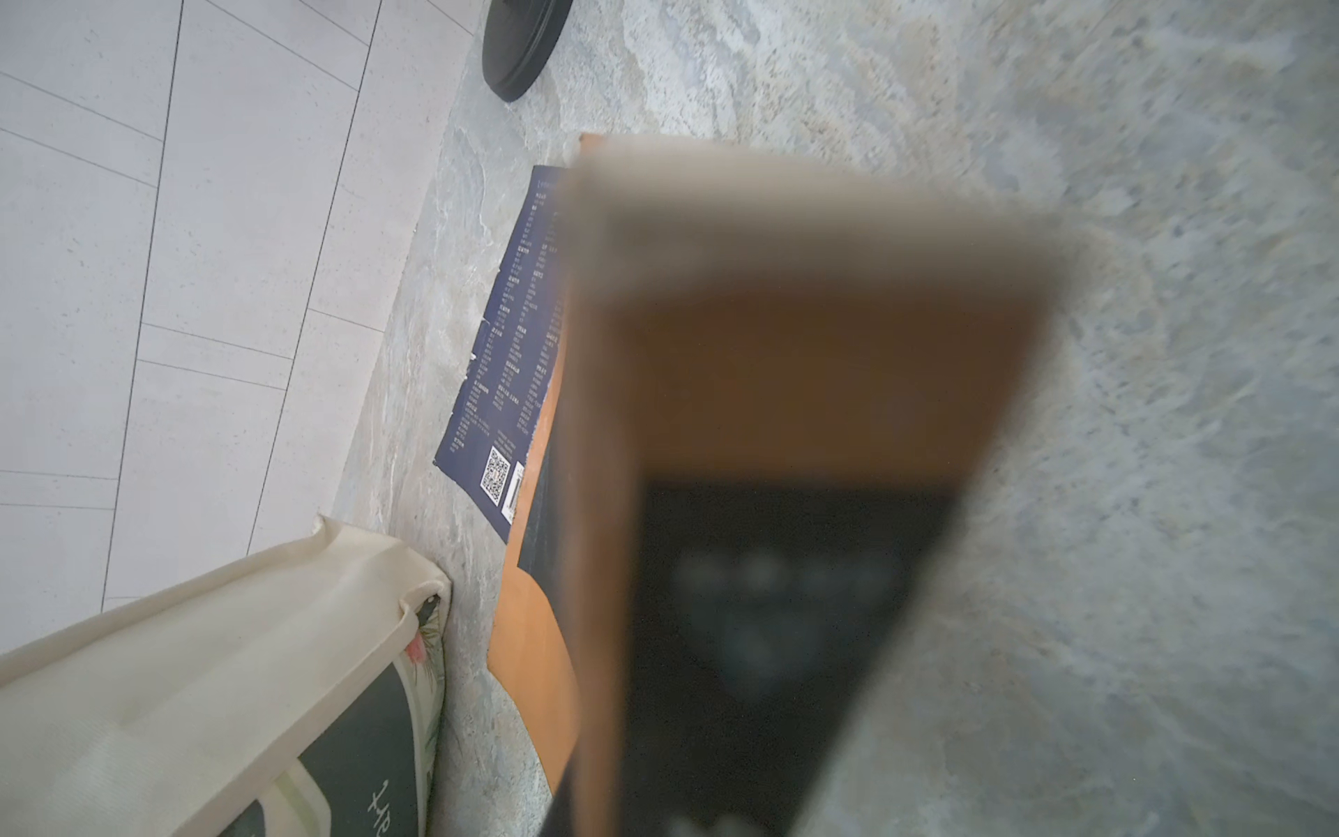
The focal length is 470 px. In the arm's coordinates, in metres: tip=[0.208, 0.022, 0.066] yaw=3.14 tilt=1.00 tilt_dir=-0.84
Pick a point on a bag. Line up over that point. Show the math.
Bag: pixel (239, 704)
Where the gripper would land: (803, 657)
Gap right in the image ~ -0.204 m
Gap up in the image ~ -0.034 m
Image right, in the arm's axes = (cos(yaw), sin(yaw)) = (cos(3.14), sin(3.14)) = (-1.000, 0.002)
Image up, in the arm's axes = (-sin(yaw), cos(yaw)) = (-0.002, -1.000)
Move = gap right * image right + gap up * image up = -0.204 * (-1.000, 0.002) + (-0.034) * (-0.002, -1.000) = (0.204, 0.034) m
New position = tip + move = (0.208, 0.022) + (0.204, 0.034) = (0.412, 0.056) m
Distance to move = sqrt(0.204**2 + 0.034**2) = 0.207 m
Lined up before moving (within 0.02 m)? 0.207 >= 0.02, so no
